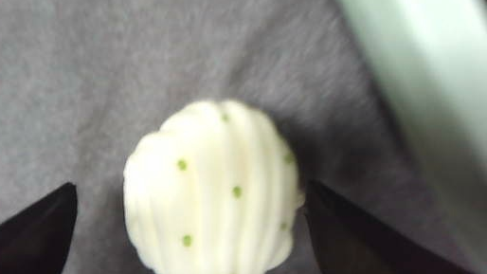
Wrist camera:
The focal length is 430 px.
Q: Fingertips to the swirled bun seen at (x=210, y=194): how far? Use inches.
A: ~0.4 in
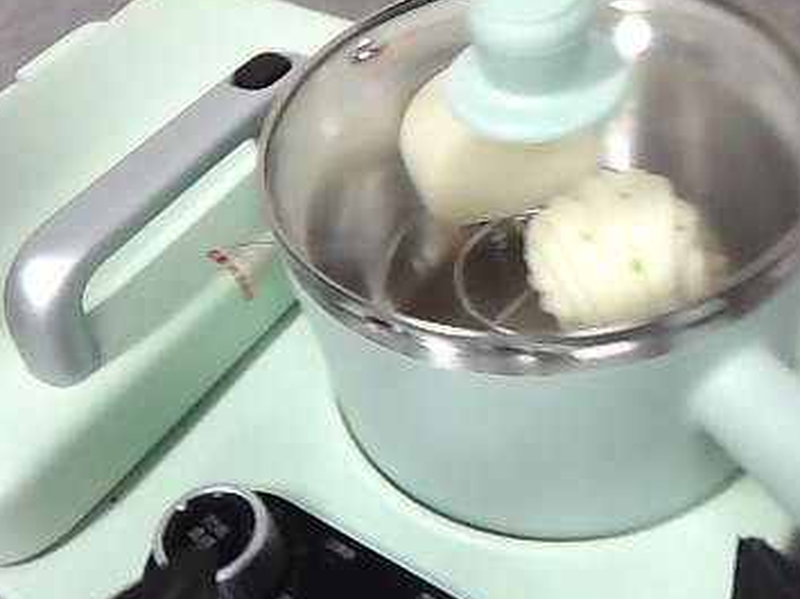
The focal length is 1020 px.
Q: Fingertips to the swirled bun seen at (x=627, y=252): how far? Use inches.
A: ~6.8 in
